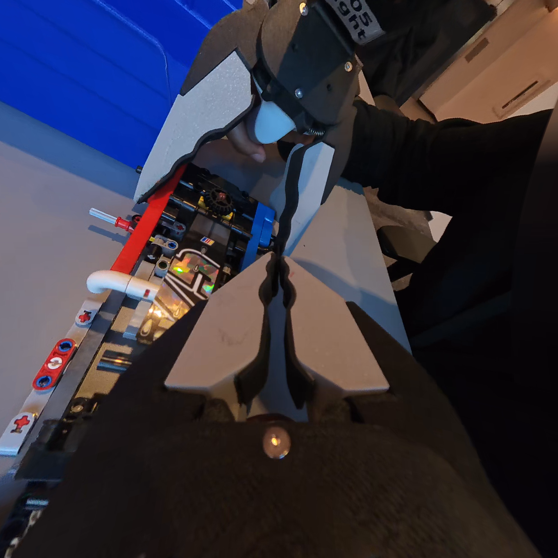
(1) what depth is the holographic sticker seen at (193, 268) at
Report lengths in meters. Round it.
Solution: 0.12
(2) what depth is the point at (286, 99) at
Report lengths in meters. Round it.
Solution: 0.15
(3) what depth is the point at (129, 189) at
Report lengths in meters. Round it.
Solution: 0.19
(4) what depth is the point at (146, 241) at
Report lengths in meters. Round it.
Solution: 0.13
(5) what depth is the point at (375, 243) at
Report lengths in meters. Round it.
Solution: 0.37
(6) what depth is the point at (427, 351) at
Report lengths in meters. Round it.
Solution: 0.29
